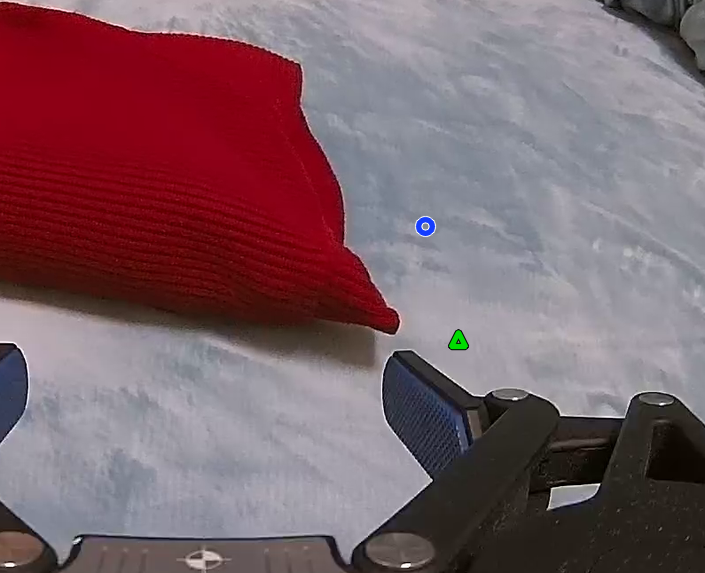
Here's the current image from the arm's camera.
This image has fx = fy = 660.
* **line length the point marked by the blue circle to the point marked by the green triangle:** 4.0 inches
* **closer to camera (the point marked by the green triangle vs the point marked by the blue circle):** the point marked by the green triangle
